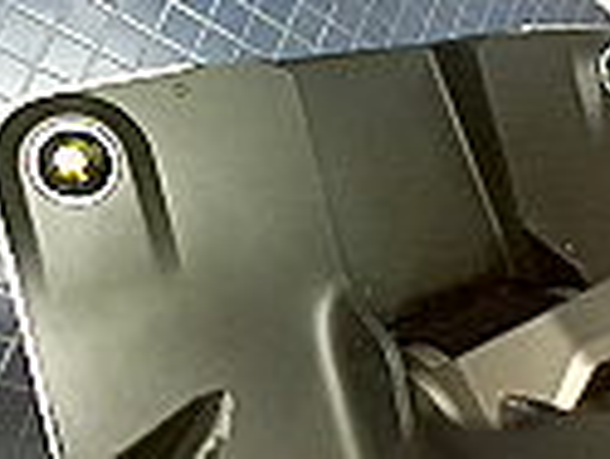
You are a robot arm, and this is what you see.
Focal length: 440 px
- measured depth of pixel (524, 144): 17.0 in
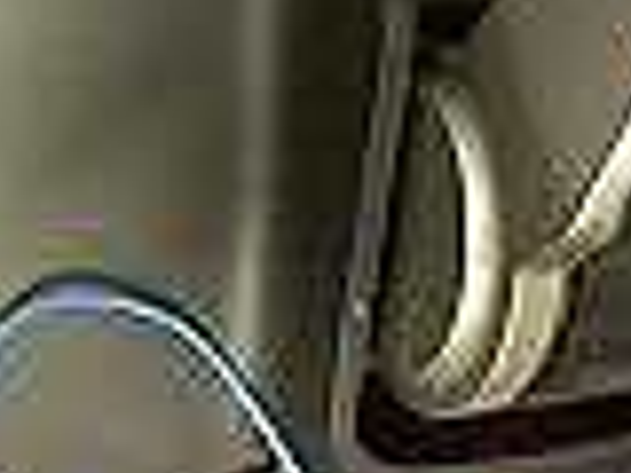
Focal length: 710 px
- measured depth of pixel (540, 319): 7.8 in
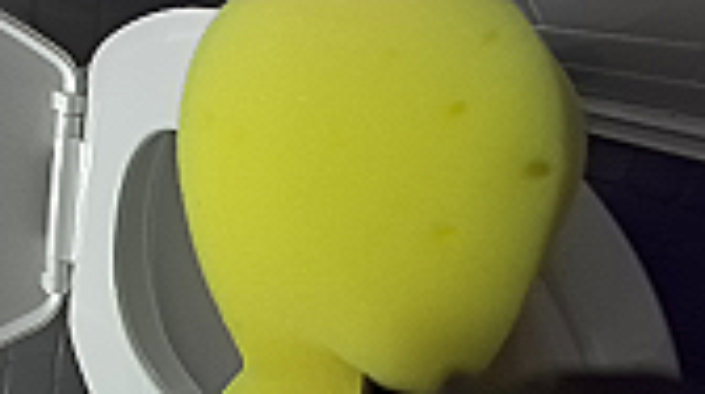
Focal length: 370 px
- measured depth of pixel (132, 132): 13.1 in
